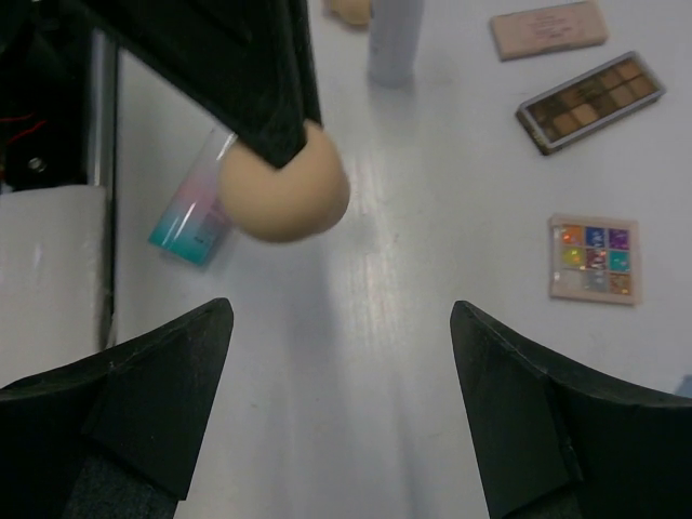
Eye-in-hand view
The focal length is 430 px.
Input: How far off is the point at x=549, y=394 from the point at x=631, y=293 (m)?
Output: Roughly 0.328 m.
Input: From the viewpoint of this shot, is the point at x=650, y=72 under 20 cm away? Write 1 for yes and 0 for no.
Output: 0
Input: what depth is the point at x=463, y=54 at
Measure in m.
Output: I'd estimate 0.407 m.
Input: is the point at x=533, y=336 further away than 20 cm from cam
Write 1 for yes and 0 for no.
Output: 1
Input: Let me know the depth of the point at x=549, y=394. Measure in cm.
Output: Roughly 7.4 cm from the viewpoint.
